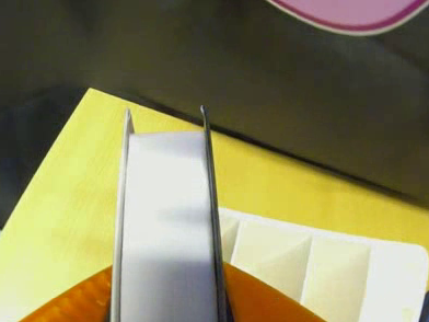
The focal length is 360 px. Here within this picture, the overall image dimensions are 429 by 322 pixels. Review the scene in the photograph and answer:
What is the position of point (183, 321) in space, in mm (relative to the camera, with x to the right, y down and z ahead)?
(-8, 57, 98)

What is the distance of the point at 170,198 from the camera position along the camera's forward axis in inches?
5.04

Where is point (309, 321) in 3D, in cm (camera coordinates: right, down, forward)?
(3.0, 5.6, 9.5)

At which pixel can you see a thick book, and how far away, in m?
(168,211), 0.124 m

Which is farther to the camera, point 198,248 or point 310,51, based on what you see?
point 310,51

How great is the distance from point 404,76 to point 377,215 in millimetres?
384

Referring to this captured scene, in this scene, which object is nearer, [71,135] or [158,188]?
[158,188]

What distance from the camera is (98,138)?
498 millimetres

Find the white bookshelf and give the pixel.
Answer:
(338,266)

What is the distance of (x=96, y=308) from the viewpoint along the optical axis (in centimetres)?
10.0

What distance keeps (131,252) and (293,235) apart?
0.836 ft

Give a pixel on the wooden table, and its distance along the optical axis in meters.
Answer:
(55, 235), 0.402 meters

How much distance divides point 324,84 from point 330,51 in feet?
0.182

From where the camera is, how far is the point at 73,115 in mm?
500

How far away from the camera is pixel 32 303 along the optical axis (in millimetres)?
342

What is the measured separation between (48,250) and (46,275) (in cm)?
3.7

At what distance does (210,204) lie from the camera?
127mm

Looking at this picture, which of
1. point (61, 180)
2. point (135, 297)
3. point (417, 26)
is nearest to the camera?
point (135, 297)

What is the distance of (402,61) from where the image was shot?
318mm

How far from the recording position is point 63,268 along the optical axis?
0.383 metres
